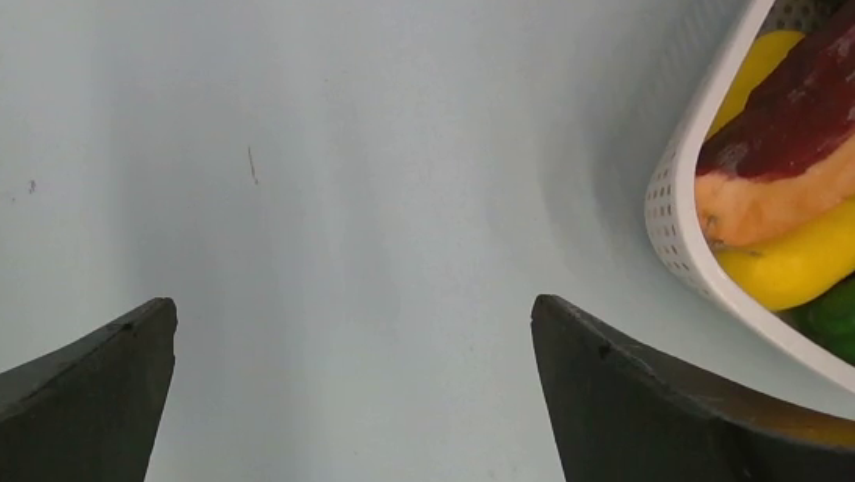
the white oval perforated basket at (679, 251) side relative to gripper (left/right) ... Right
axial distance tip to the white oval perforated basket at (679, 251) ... 0.118 m
